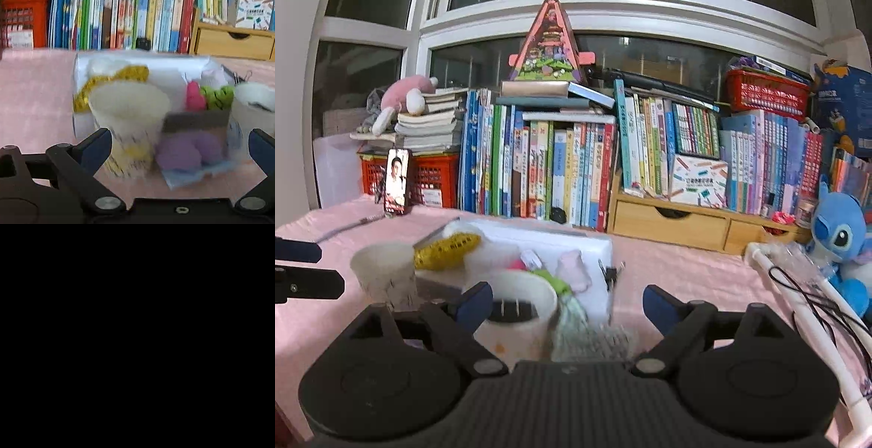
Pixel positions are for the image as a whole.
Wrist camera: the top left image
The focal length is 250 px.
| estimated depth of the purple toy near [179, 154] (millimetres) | 241 |
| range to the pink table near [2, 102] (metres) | 0.357 |
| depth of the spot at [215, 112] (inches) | 12.7 |
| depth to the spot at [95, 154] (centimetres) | 12.0 |
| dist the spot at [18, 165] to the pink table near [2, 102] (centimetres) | 32.6 |
